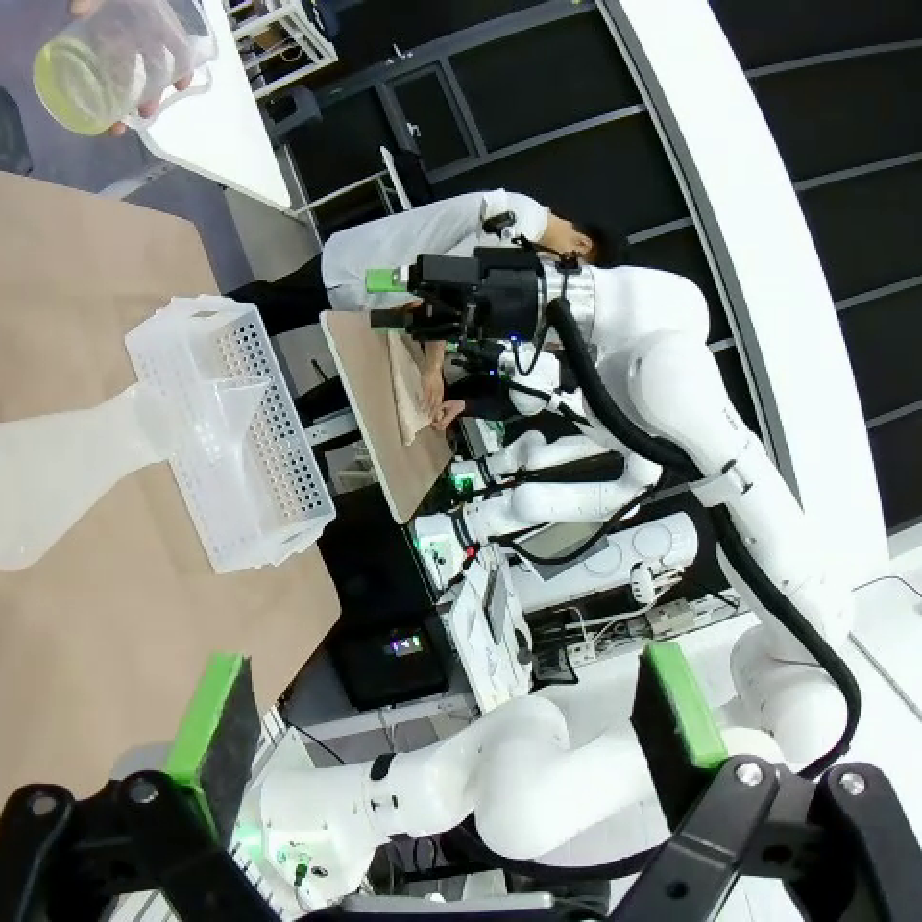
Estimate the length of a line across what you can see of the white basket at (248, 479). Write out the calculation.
True size ≈ 29.2 cm
Edge pixels: (180, 299), (281, 562)
Size in pixels = √((281 - 180)² + (562 - 299)²) = 282 px
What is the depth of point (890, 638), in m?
3.373
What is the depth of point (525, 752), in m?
0.735
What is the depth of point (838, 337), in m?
3.860
